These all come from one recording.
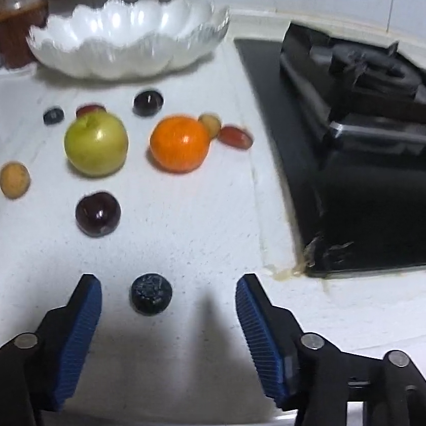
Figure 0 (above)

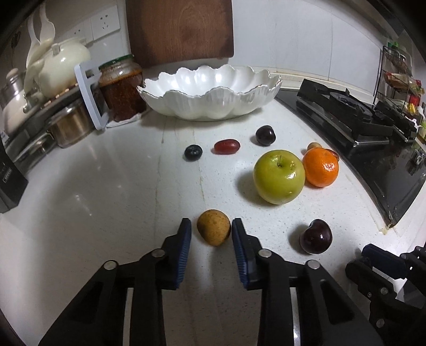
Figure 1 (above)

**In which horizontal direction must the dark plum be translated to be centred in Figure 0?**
Right.

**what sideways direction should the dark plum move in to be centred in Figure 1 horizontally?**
Left.

